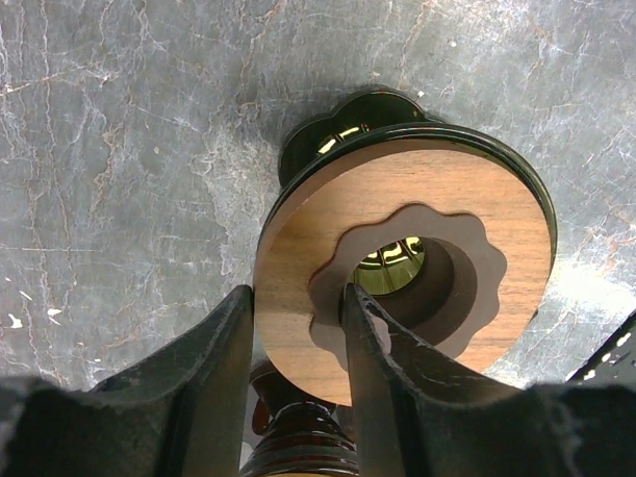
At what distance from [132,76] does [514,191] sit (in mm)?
166

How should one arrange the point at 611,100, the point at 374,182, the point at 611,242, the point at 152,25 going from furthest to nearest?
the point at 611,242 > the point at 611,100 > the point at 152,25 > the point at 374,182

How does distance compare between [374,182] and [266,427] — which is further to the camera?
[266,427]

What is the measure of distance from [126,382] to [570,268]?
10.47 inches

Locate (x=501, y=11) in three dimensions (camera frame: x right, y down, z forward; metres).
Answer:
(0.080, -0.099, 0.197)

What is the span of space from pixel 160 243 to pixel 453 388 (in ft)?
0.67

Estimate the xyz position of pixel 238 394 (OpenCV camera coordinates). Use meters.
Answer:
(-0.019, 0.038, 0.109)

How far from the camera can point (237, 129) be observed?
214 mm

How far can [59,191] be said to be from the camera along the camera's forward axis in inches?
8.75

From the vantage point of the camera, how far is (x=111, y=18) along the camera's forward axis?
0.19 meters

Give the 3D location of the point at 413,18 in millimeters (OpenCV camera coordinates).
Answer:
(41, -96, 196)

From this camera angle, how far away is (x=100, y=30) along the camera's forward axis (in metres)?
0.19

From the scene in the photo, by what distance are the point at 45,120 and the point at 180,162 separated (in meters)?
0.06

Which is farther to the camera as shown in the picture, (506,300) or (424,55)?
(424,55)

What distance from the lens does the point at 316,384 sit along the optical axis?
15.8 centimetres

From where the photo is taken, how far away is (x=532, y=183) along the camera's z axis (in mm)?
141

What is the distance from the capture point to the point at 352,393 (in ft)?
0.40

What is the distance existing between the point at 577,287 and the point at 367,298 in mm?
206

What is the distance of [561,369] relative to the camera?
1.013 feet

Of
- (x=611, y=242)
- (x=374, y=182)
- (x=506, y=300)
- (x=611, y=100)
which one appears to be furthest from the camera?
(x=611, y=242)

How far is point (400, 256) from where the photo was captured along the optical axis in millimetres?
171

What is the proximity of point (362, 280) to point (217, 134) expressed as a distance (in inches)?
4.04
